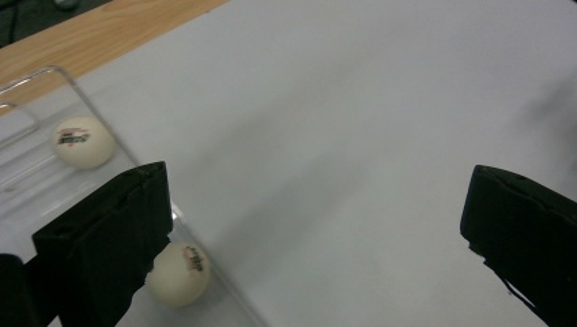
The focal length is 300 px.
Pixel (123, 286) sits 0.07 meters from the camera.
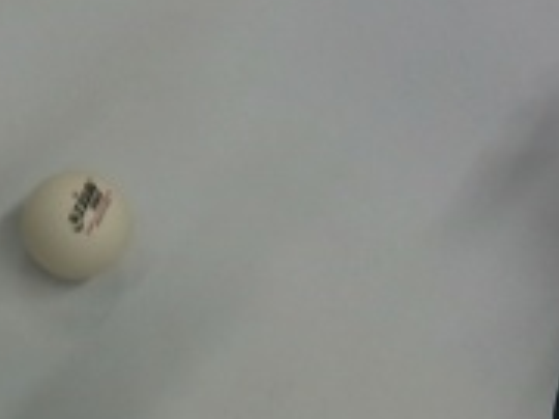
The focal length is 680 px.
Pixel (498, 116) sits 0.37 meters from the camera.
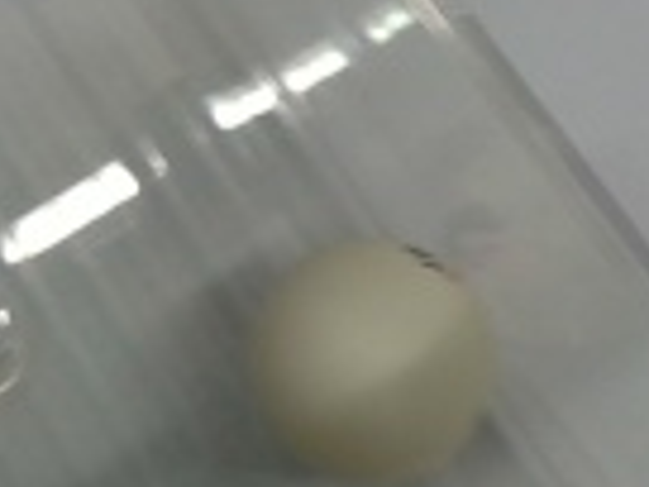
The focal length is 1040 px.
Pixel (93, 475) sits 0.19 meters from the camera.
